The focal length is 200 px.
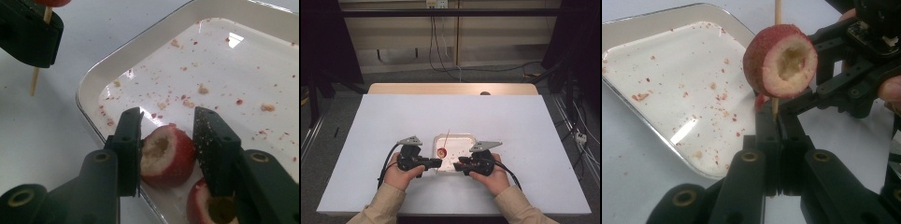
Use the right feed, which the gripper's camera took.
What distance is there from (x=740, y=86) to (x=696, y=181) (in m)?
0.097

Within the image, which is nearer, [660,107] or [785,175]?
[785,175]

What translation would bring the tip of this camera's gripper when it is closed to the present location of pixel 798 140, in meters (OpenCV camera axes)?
(0.007, 0.004, -0.034)

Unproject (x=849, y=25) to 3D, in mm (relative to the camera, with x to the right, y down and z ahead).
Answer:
(89, -79, 182)

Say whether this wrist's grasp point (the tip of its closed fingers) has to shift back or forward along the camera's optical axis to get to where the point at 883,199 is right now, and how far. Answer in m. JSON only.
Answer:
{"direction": "back", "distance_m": 0.060}

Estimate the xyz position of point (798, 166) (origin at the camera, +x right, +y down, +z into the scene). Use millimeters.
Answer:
(18, 20, 76)

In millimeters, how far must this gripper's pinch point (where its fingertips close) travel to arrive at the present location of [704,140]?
61

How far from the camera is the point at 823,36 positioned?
0.187 metres

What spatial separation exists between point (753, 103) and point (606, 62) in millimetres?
119

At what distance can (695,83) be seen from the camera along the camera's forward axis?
0.174 m

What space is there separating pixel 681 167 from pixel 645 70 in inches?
3.27

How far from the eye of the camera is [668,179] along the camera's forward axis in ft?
0.423

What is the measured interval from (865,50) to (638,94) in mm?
179

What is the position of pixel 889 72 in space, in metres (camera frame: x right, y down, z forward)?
(0.100, -0.029, 0.144)

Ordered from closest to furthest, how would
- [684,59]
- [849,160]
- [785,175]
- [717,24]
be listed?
[785,175] → [684,59] → [849,160] → [717,24]

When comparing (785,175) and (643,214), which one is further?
(643,214)

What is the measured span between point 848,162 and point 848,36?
12.3 cm

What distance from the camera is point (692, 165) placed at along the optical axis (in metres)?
0.130

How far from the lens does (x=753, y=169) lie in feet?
0.210

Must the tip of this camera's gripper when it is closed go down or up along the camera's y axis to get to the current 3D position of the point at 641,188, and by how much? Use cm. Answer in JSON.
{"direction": "down", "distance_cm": 3.8}

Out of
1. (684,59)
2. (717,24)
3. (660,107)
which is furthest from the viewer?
(717,24)

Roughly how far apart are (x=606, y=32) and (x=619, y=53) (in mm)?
17

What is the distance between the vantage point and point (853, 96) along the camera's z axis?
0.145m

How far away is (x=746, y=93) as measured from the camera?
0.193 meters

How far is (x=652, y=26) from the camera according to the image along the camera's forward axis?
179 mm

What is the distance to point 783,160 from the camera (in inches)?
3.11

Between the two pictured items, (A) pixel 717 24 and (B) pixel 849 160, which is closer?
(B) pixel 849 160
